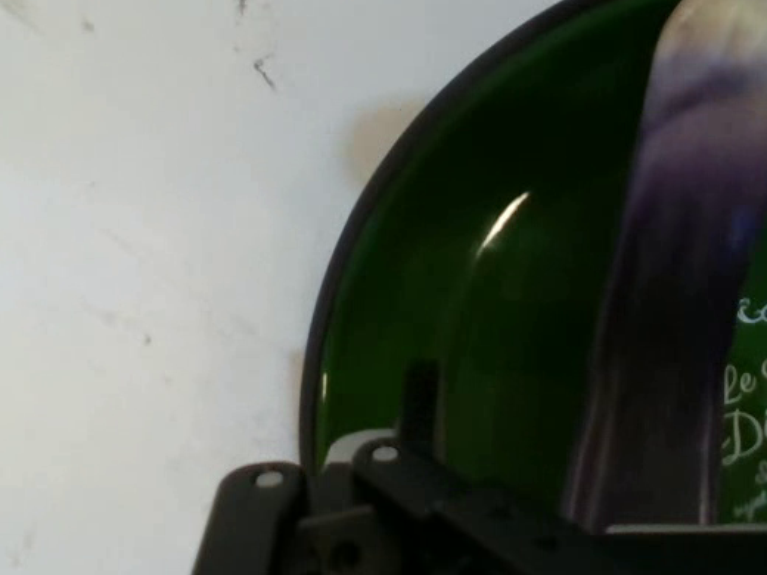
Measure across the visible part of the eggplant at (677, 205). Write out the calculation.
Physical span ≈ 2.8 cm
Edge pixels: (627, 195), (761, 223)
Span in the image = √((761 - 627)² + (223 - 195)²) = 137 px
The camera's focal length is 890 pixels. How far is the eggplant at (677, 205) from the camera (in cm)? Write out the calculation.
Distance from the camera = focal length × physical span / span in the image = 890 × 2.8 / 137 = 18.2 cm
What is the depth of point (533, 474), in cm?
23.1
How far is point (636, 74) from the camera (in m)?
0.210
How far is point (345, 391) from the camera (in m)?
0.221
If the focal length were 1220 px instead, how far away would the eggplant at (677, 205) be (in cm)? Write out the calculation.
Distance from the camera = focal length × physical span / span in the image = 1220 × 2.8 / 137 = 24.9 cm
